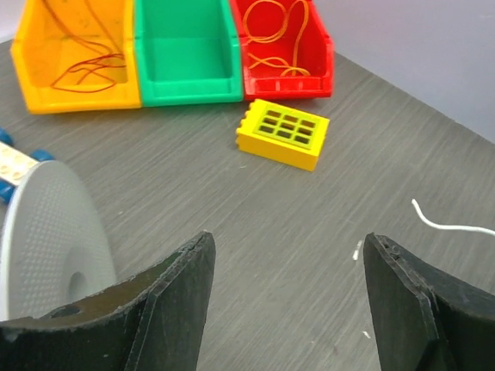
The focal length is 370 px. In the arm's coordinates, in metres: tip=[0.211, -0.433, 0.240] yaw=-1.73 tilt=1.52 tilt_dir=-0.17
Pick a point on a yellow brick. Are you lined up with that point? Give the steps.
Yellow brick: at (280, 132)
Going straight down, the gripper lands at: (261, 370)
Error right in the image ~ 0.005 m
Error up in the image ~ 0.255 m
Image right, in the arm's axes = (cos(yaw), sin(yaw)) = (cos(-1.73), sin(-1.73)) = (-0.159, -0.987)
Image up, in the arm's axes = (-sin(yaw), cos(yaw)) = (0.987, -0.159)
Move = error right * image right + error up * image up = 0.005 * (-0.159, -0.987) + 0.255 * (0.987, -0.159) = (0.251, -0.045) m
New position = tip + move = (0.211, -0.433) + (0.251, -0.045) = (0.462, -0.478) m
Distance to move = sqrt(0.251**2 + (-0.045)**2) = 0.255 m
Lined up (within 0.02 m)? 0.255 >= 0.02, so no
